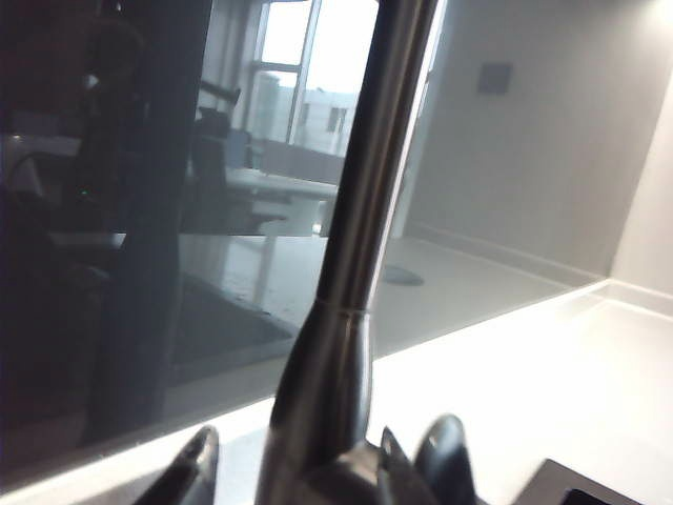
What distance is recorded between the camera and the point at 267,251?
0.274m

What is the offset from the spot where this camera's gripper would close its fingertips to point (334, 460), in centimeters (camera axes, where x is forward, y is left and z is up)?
(8.6, -0.5, -4.0)

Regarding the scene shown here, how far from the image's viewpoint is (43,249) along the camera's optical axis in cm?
18.2

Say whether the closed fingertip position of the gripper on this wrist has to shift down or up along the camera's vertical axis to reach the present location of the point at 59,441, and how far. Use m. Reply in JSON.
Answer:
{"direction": "down", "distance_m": 0.042}

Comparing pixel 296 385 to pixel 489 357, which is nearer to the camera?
pixel 296 385

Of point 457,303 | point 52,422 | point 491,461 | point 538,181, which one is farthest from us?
point 538,181

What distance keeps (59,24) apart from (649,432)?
56.8 cm

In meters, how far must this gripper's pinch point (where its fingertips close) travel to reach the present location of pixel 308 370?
0.087

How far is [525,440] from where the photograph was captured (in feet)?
1.346

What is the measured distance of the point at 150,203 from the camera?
210 millimetres

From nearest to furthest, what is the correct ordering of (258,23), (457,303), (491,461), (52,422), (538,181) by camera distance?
(52,422) → (258,23) → (491,461) → (457,303) → (538,181)

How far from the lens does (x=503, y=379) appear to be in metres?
0.543

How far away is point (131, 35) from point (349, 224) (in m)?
0.113

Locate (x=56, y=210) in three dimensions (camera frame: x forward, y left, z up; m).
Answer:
(0.182, 0.110, 0.016)

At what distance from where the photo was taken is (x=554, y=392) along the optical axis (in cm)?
53.3

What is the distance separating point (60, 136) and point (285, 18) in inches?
4.82

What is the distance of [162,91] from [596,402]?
1.755 ft

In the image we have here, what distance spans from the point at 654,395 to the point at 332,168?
0.537 m

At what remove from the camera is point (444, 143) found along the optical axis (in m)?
0.414

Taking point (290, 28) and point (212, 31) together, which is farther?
point (290, 28)

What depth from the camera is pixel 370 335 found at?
0.616 feet

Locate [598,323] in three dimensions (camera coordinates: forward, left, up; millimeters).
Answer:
(936, -494, -136)

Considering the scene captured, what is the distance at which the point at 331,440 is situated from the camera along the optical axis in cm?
18.1

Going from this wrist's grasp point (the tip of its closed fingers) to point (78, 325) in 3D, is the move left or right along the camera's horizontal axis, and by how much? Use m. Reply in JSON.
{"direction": "left", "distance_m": 0.102}

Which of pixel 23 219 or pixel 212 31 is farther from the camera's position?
pixel 212 31

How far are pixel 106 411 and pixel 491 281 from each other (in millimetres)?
460

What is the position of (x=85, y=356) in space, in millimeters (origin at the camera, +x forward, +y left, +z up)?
(205, 111, -44)
